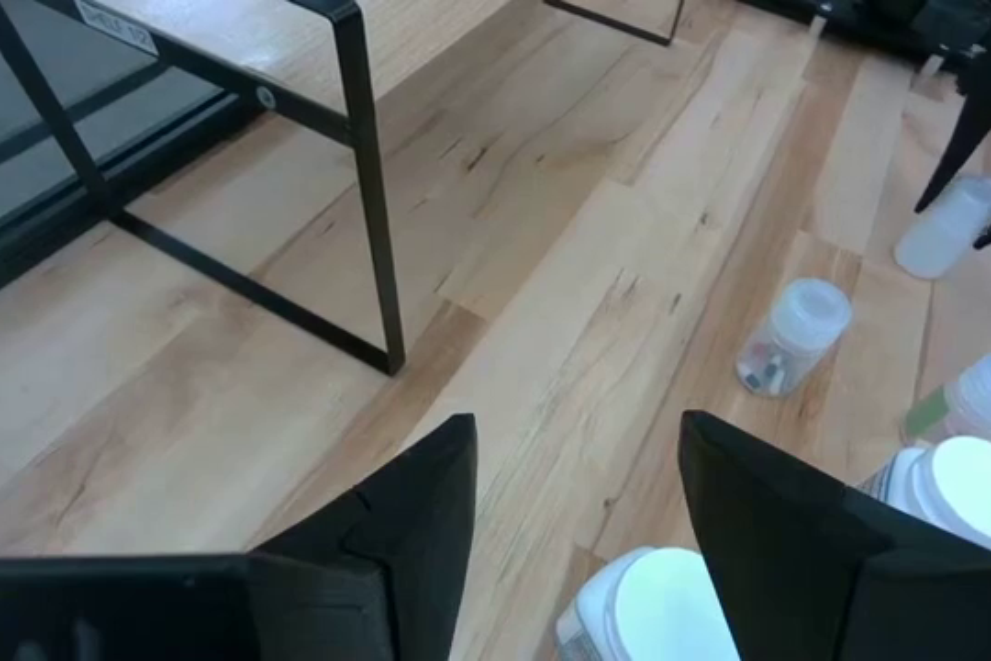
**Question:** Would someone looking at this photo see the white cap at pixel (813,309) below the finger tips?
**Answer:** no

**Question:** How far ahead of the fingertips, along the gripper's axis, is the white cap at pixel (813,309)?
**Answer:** approx. 17 centimetres

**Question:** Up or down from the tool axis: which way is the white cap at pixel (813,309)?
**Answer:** down

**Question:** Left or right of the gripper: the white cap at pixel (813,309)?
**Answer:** right

